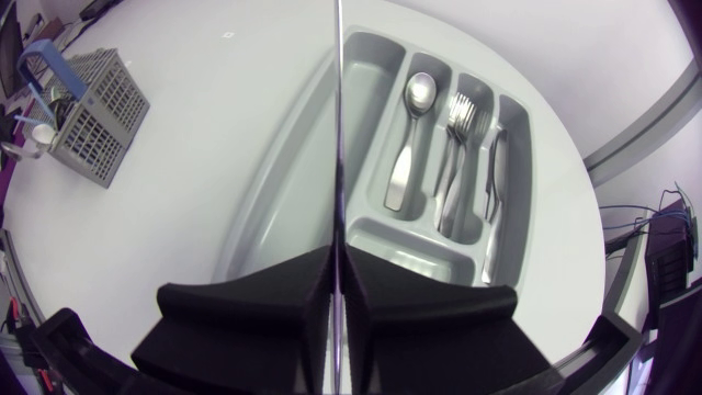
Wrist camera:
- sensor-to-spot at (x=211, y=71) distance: 31.1 cm
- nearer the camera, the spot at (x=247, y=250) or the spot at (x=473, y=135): the spot at (x=247, y=250)
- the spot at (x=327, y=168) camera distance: 26.5 cm
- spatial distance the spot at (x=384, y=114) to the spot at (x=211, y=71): 26.9 cm
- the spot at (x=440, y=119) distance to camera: 27.3 cm
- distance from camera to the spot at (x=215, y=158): 26.0 cm
